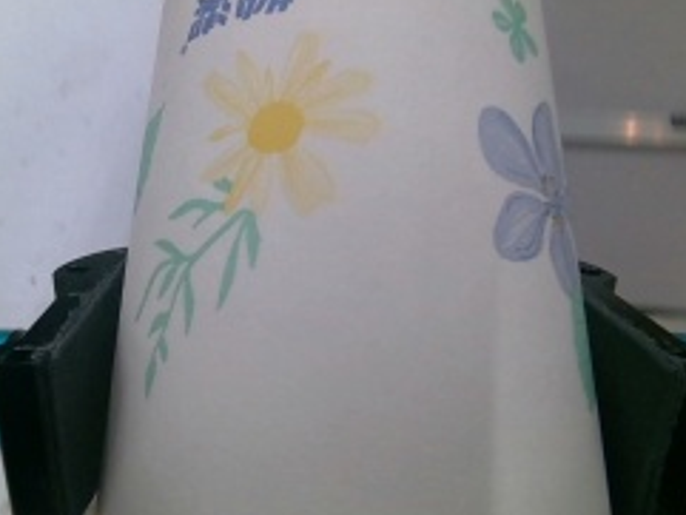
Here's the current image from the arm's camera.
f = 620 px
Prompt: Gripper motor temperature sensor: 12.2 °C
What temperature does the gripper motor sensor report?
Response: The gripper motor sensor reports a temperature of 12.2 °C.

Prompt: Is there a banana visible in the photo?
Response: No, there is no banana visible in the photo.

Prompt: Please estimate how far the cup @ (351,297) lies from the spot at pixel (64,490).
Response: 41 mm.

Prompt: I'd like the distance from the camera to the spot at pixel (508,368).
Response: 65 mm.

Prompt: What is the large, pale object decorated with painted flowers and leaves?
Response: It appears to be a paper cup with a floral design.

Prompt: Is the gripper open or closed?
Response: The gripper is open, with its dark fingers apart on either side of an object.

